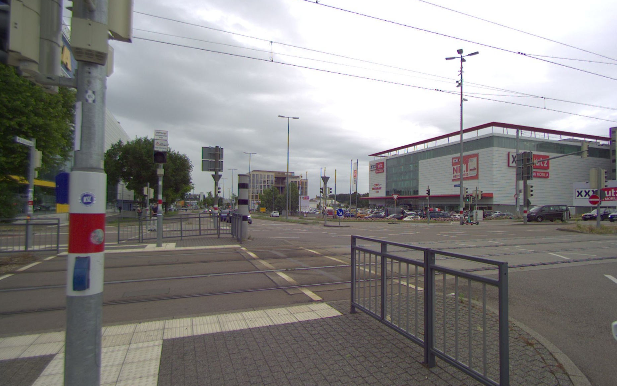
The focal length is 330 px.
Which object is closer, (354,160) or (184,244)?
(184,244)

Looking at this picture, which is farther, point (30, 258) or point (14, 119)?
point (14, 119)

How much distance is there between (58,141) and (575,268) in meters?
32.3

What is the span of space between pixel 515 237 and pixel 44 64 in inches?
588

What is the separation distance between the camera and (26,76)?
77.5 inches

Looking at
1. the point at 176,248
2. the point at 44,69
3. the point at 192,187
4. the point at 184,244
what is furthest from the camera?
the point at 192,187

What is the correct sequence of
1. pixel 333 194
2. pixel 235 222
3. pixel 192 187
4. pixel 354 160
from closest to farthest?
pixel 235 222
pixel 354 160
pixel 333 194
pixel 192 187

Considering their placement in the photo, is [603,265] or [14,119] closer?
[603,265]

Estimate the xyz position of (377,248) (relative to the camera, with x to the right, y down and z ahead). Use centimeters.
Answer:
(211, 162, 1001)

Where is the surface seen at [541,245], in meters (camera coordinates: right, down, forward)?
(7.70, 1.66, 10.79)

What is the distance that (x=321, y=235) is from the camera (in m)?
14.1

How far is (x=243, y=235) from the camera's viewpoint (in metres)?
12.6

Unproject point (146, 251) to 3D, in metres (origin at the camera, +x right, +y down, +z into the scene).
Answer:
(-4.60, 1.60, 9.32)

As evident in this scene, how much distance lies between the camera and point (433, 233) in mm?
14778

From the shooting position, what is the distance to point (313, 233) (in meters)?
15.1

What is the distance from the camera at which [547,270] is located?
268 inches

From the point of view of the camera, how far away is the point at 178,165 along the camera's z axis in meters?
44.6

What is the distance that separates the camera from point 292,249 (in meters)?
9.55

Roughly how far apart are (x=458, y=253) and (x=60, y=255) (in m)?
10.5

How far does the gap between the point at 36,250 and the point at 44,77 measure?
31.8ft

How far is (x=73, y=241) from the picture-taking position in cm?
1202

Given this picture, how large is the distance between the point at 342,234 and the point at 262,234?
143 inches

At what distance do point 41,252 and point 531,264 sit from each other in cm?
1243
